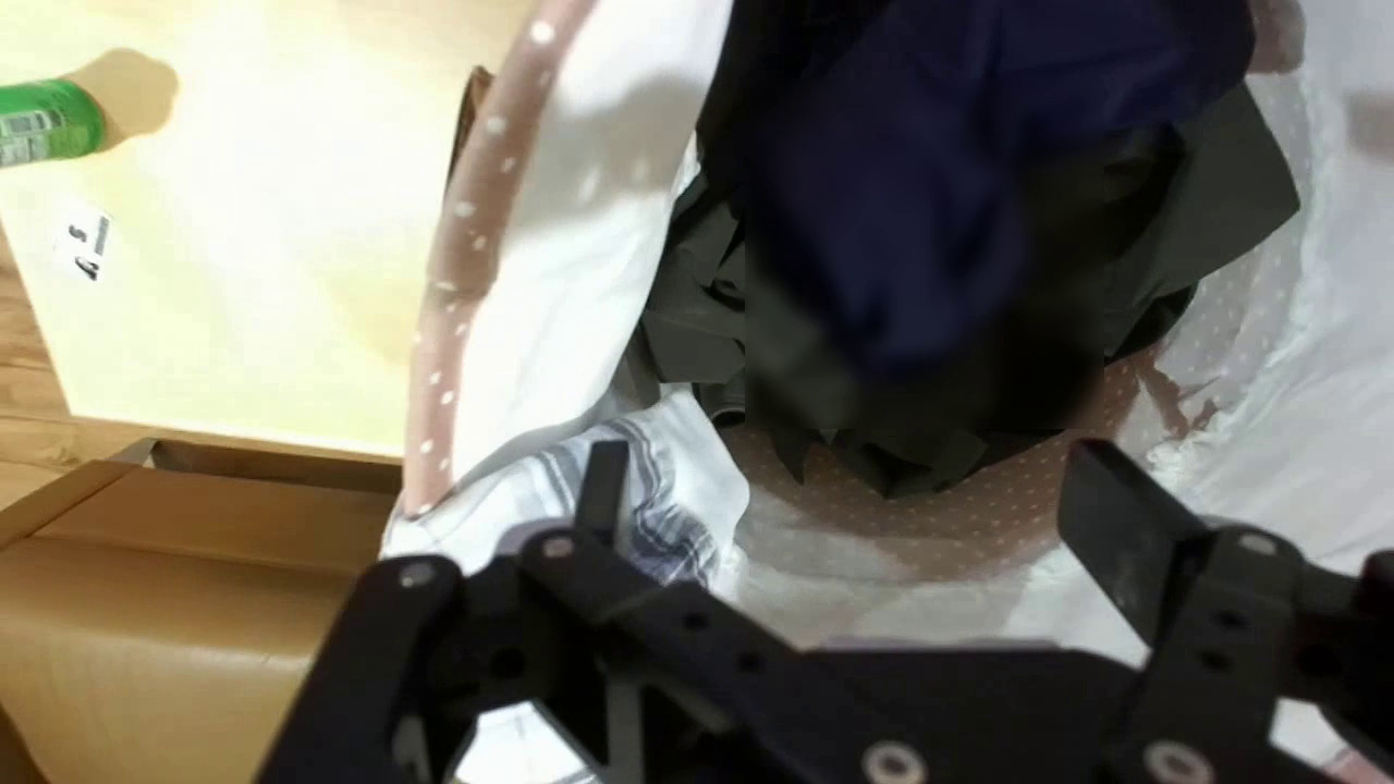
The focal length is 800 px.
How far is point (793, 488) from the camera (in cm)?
53.1
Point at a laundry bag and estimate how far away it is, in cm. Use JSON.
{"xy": [1246, 406], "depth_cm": 35.6}
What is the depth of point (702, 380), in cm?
49.7
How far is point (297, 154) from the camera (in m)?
0.705
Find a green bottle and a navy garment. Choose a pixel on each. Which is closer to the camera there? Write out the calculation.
Green bottle: at (50, 115), depth: about 67.2 cm
Navy garment: at (975, 88), depth: about 31.0 cm
Compare the depths: 31.0 < 67.2
Closer to the camera: navy garment
